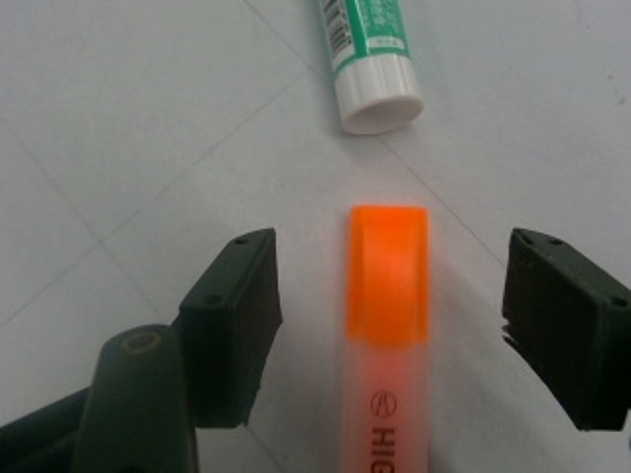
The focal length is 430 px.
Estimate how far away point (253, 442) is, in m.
0.13
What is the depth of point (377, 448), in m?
0.12
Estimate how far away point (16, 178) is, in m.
0.15
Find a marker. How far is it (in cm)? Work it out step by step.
Location: (385, 339)
Edges: (346, 339), (426, 339)
Size in pixels = 426 − 346 = 80 px
Physical size ≈ 2.3 cm
Depth = focal length × physical size ÷ size in pixels = 430 × 2.3 ÷ 80 = 12.4 cm
